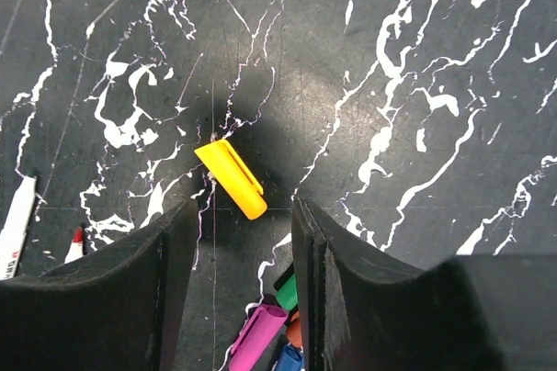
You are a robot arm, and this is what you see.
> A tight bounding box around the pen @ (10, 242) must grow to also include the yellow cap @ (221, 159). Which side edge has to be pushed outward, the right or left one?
right
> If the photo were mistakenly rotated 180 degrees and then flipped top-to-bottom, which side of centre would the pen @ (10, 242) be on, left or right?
right
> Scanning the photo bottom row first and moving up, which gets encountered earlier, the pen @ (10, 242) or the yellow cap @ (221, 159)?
the pen
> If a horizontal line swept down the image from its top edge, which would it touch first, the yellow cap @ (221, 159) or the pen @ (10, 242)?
the yellow cap
